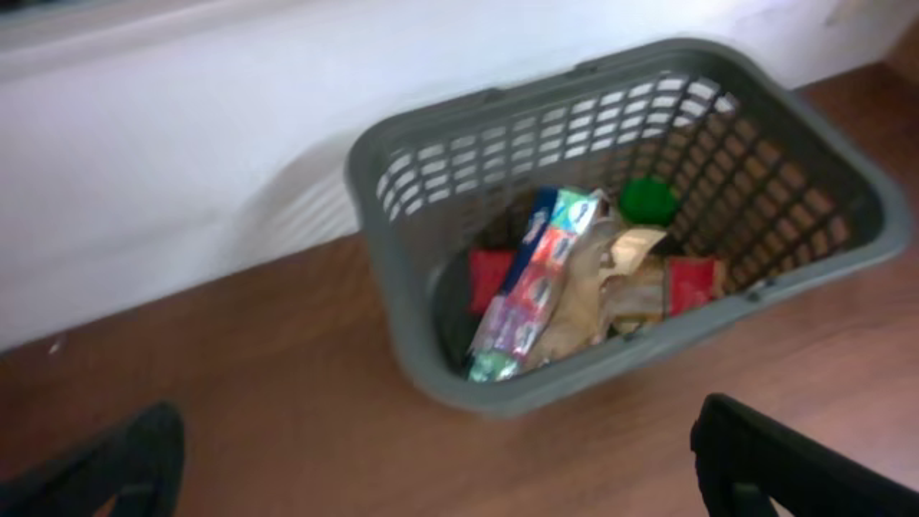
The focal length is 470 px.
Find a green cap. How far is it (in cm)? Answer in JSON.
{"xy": [646, 198], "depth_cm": 62.0}
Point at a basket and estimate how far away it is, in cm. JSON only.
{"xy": [488, 98], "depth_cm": 48.3}
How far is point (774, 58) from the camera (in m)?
0.77
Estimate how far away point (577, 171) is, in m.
0.62
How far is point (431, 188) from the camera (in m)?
0.55
